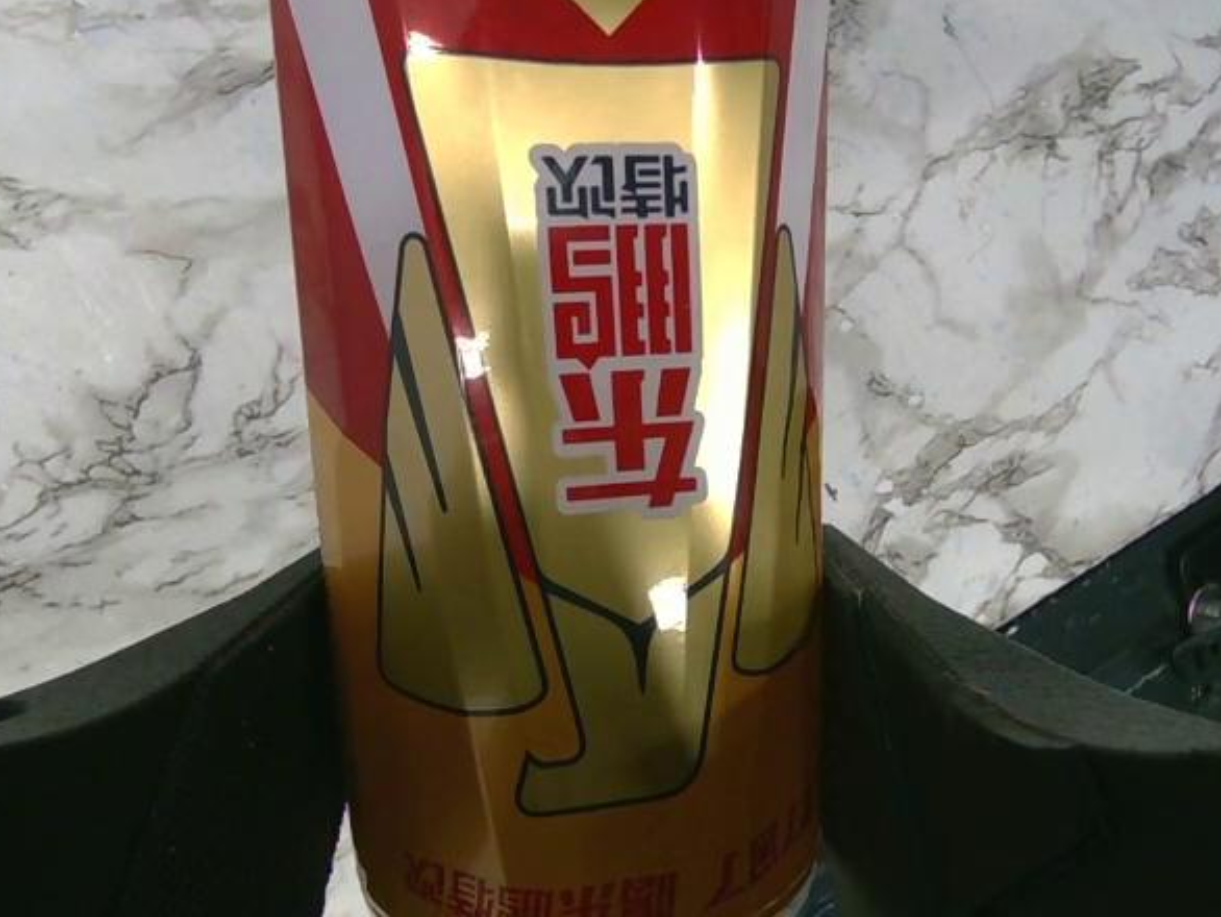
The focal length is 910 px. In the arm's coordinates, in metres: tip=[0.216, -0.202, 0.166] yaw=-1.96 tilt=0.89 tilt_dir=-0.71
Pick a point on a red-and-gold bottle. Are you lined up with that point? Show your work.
Red-and-gold bottle: pixel (576, 334)
Going straight down, the gripper lands at: (589, 540)
Offset right in the picture ≈ -0.020 m
Offset up in the picture ≈ 0.031 m
Picture right, in the arm's axes = (cos(yaw), sin(yaw)) = (cos(-1.96), sin(-1.96)) = (-0.379, -0.925)
Picture up, in the arm's axes = (-sin(yaw), cos(yaw)) = (0.925, -0.379)
Move = offset right × picture right + offset up × picture up = -0.020 × (-0.379, -0.925) + 0.031 × (0.925, -0.379) = (0.036, 0.007) m
New position = tip + move = (0.216, -0.202) + (0.036, 0.007) = (0.252, -0.195) m
Distance to move = √(0.036² + 0.007²) = 0.037 m
Lined up (within 0.02 m)? 0.037 ≥ 0.02, so no
